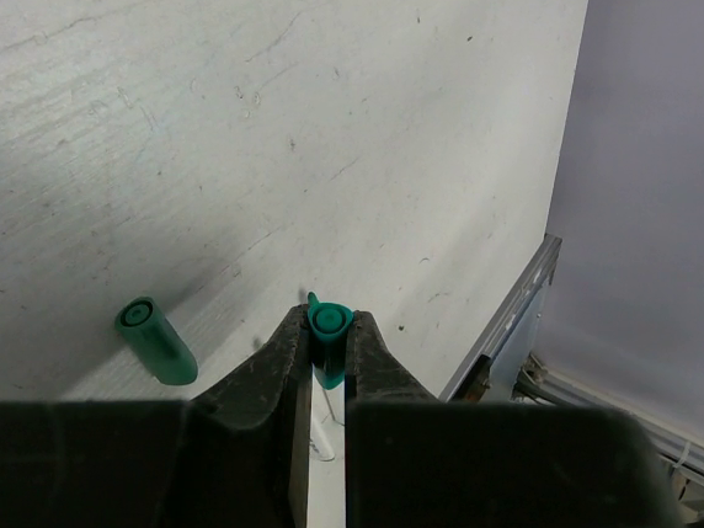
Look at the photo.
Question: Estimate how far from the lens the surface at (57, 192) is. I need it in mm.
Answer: 108 millimeters

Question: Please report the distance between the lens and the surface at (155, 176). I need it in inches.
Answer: 5.0 inches

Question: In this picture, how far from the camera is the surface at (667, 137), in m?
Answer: 0.436 meters

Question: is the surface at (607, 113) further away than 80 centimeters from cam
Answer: nope

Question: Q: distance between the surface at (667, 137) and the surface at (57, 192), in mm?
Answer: 493 millimeters

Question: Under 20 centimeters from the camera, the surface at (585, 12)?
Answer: nope

